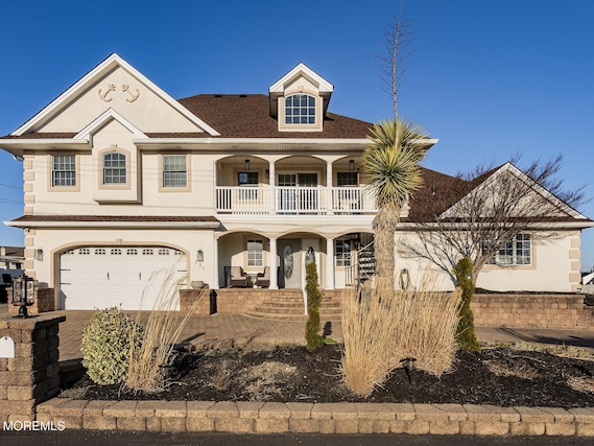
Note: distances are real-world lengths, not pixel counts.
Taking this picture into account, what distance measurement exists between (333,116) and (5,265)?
88.9 feet

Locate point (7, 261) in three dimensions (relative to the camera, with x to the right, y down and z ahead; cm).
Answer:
(-2102, 280, 2813)

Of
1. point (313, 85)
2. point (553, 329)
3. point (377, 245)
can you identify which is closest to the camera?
point (377, 245)

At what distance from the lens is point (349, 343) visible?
5.26m

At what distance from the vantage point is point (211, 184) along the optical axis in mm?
15205

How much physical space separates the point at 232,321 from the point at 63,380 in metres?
6.81

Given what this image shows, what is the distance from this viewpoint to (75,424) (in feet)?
15.2

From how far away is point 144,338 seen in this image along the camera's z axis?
5495 millimetres

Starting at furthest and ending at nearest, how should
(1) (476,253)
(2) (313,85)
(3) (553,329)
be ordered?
(2) (313,85) → (1) (476,253) → (3) (553,329)

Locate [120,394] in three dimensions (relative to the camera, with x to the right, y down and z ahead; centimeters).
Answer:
(-232, 225, 509)

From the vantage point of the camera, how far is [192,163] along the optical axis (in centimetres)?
1517

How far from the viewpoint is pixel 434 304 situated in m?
6.06

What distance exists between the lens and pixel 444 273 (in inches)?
598

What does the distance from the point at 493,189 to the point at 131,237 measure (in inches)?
514

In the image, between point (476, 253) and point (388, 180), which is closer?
point (388, 180)

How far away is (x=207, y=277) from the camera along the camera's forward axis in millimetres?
14596

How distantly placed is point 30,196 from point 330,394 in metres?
14.6

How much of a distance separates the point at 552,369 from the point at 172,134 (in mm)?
13748

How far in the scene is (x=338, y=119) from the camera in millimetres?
17539

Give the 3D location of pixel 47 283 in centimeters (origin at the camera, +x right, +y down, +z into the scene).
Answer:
(-924, 224, 1434)

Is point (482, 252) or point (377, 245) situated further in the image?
point (482, 252)

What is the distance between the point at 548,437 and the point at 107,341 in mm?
5698
